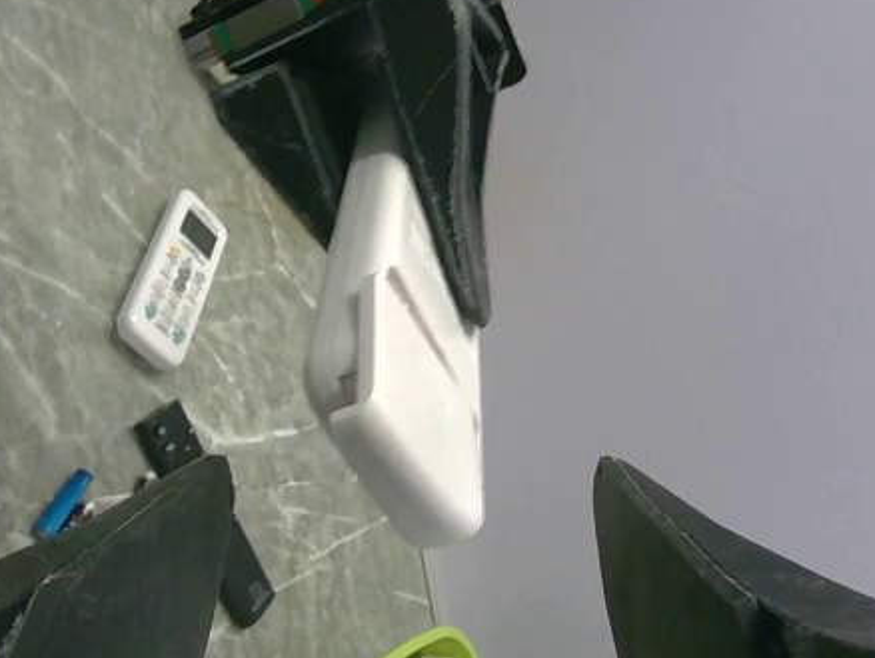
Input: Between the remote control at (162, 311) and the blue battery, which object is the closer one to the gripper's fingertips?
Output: The blue battery.
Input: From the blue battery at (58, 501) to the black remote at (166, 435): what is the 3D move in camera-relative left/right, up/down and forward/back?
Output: Right by 3.4 cm; up by 3.0 cm; forward by 6.9 cm.
